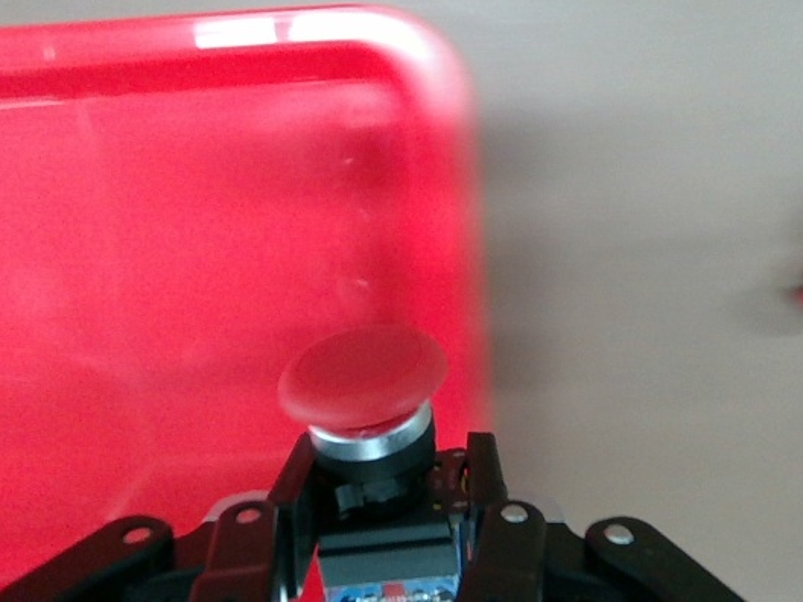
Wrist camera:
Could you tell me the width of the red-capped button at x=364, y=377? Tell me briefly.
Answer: Just about 3.9 cm.
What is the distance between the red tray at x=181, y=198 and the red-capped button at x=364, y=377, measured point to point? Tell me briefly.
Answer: The distance is about 14.3 cm.
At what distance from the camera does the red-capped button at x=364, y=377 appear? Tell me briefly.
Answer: Close to 13.5 cm.
